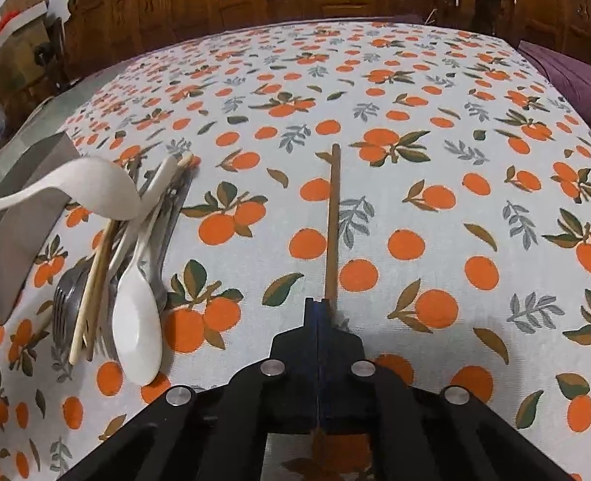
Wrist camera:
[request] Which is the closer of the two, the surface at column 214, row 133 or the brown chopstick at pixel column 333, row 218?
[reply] The brown chopstick at pixel column 333, row 218 is closest.
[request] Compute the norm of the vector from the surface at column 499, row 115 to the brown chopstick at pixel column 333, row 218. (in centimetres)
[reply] I'd say 20.9 cm.
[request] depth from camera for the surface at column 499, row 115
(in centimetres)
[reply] I'd estimate 22.0 cm.
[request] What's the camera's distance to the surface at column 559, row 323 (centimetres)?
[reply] The depth is 10.8 cm.
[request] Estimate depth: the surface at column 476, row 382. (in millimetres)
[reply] The surface at column 476, row 382 sits about 105 mm away.
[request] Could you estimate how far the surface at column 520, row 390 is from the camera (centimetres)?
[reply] 9.6 cm from the camera.
